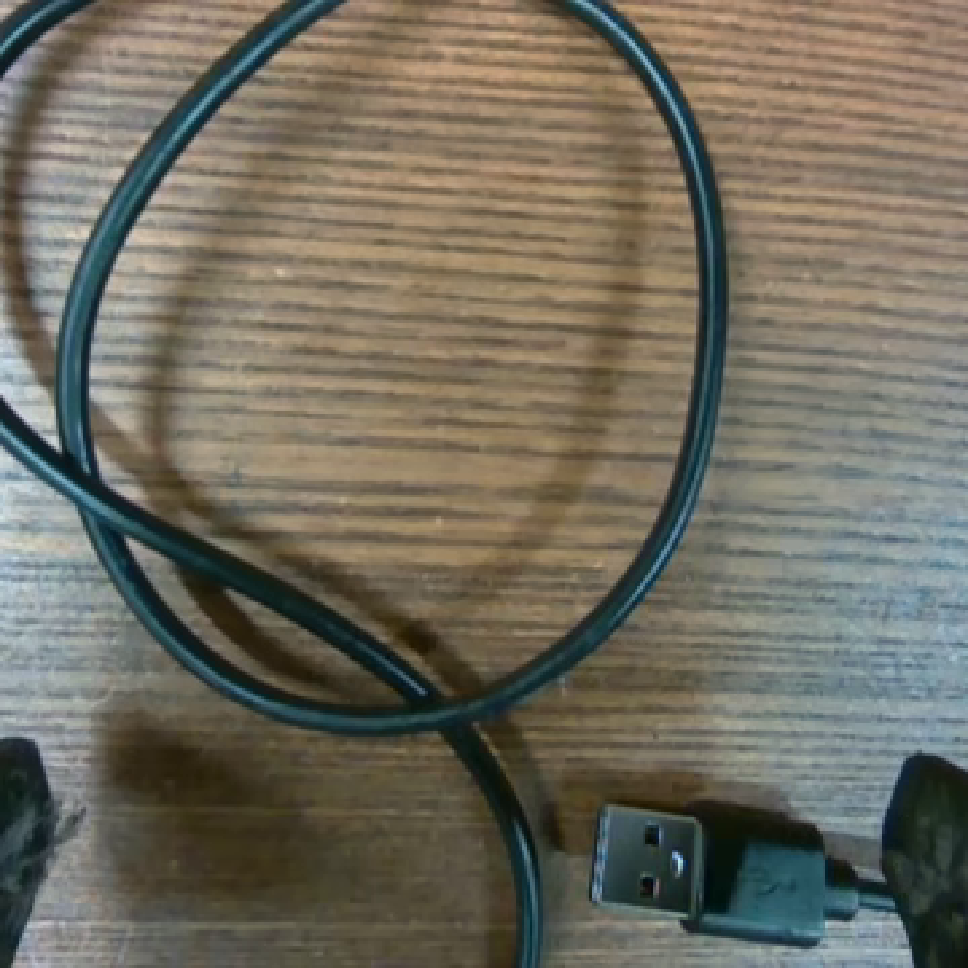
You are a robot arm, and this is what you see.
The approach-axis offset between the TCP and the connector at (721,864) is 0.3 inches.
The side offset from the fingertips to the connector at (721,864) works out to 1.2 inches to the right.
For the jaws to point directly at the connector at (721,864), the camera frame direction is down.
